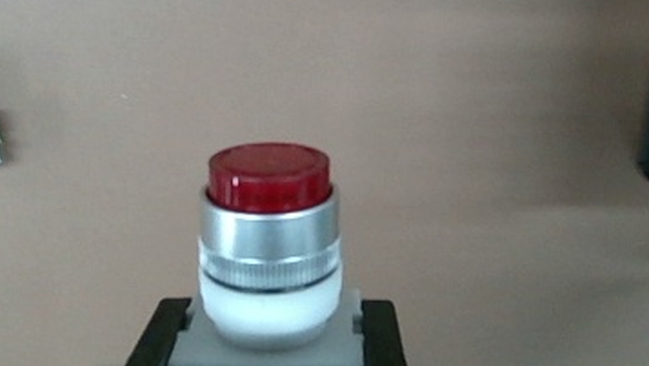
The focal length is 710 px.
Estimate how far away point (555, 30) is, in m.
0.42
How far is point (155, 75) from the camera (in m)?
0.43
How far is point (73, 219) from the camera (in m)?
0.45
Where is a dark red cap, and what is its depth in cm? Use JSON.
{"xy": [253, 179], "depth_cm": 12.6}
